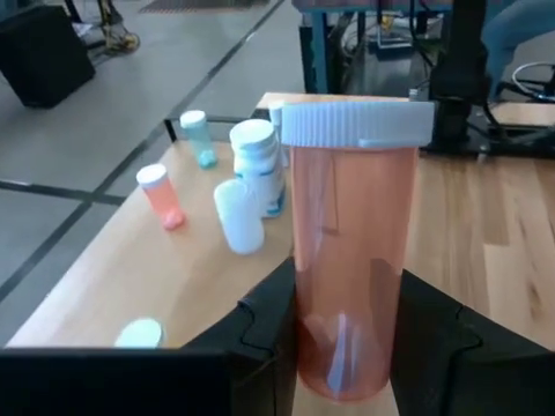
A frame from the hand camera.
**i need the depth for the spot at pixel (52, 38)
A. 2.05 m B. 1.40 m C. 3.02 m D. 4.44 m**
C

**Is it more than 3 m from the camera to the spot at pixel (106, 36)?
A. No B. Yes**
B

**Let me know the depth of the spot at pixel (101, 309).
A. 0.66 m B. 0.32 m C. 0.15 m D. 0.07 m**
B

